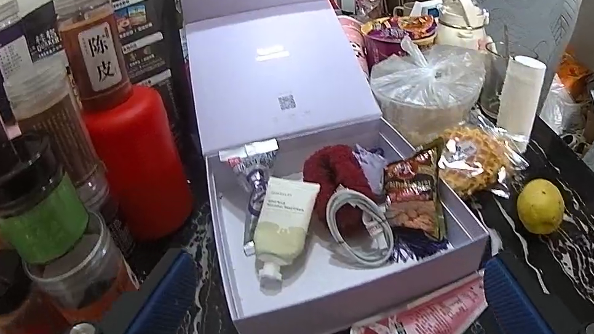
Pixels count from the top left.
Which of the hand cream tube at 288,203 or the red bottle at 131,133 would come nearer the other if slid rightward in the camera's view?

the red bottle

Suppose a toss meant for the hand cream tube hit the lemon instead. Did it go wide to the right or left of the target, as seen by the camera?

right

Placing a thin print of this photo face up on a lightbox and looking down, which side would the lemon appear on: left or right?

right

